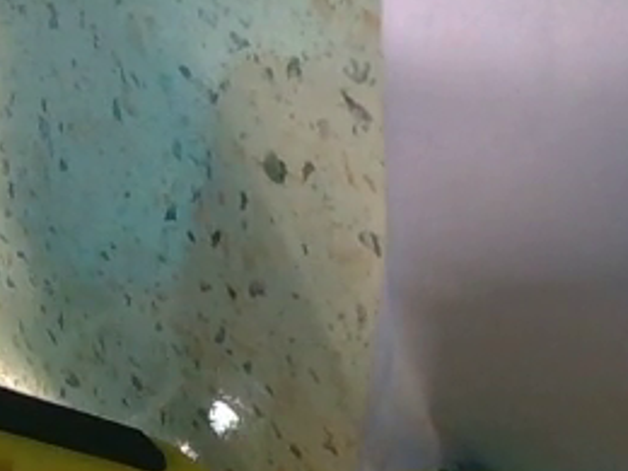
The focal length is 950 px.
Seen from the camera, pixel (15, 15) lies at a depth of 0.138 m.
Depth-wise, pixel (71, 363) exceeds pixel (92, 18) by 0.034 m.
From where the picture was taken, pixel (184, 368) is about 0.131 m away.
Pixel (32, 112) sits 0.142 m from the camera.
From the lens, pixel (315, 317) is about 0.106 m away.
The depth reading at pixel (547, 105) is 0.070 m.
